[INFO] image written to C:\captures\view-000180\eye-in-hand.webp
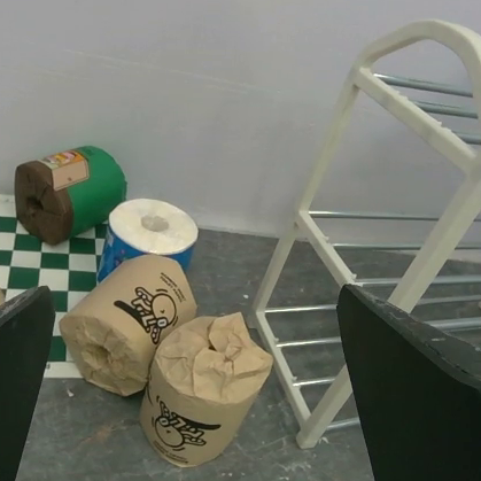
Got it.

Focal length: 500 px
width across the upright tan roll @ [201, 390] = 99 mm
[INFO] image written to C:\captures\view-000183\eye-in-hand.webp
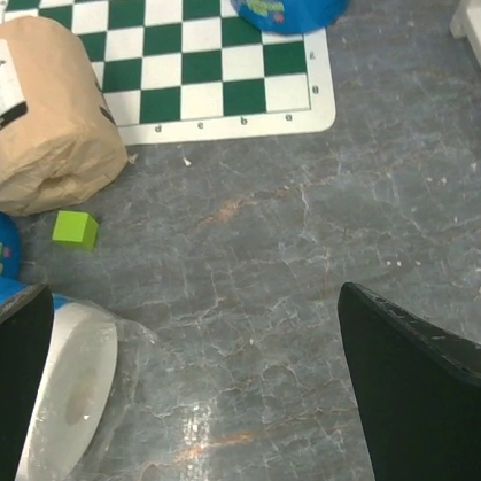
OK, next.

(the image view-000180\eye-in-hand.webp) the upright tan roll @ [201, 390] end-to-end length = 159 mm
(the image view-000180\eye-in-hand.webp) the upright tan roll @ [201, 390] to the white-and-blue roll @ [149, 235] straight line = 226 mm
